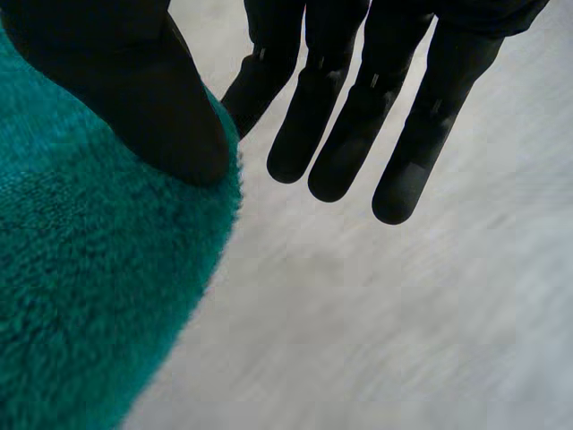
(1) What's the depth to the surface at (x=556, y=76)? [centimeters]
Solution: 56.2 centimetres.
(2) The surface at (x=543, y=40) and the surface at (x=260, y=392): which is further from the camera?
Solution: The surface at (x=543, y=40).
(3) Guess how far the surface at (x=330, y=256) is from the lens. [centimeters]
Solution: 49.3 centimetres.
(4) what depth is the surface at (x=562, y=276) at
[centimeters]
Solution: 50.0 centimetres.
(5) how far the surface at (x=320, y=314) from the surface at (x=543, y=40)
[centimeters]
Solution: 57.5 centimetres.
(6) distance camera the surface at (x=388, y=322)
[centimeters]
Solution: 47.8 centimetres.
(7) If you stretched a string from the surface at (x=556, y=76) straight to the surface at (x=388, y=322), how long would it be? [centimeters]
Solution: 48.1 centimetres.
(8) Work out how far the surface at (x=260, y=392) is from the surface at (x=562, y=276). [centimeters]
Solution: 45.5 centimetres.
